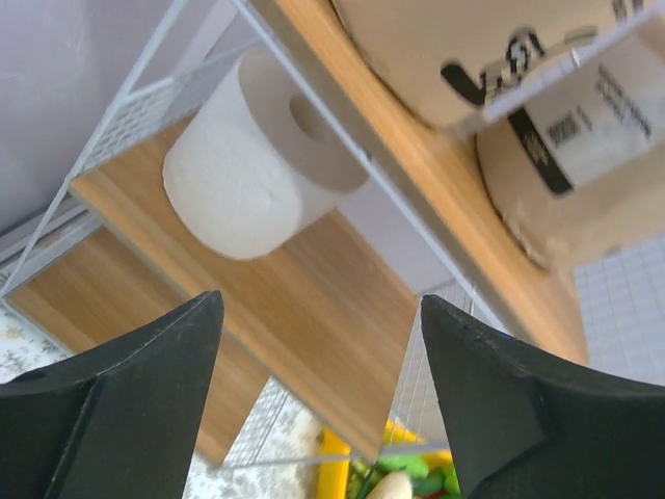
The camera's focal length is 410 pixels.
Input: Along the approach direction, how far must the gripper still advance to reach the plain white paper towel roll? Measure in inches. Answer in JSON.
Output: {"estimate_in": 4.1}
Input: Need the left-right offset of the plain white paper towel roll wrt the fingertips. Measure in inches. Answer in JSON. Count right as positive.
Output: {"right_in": -1.5}
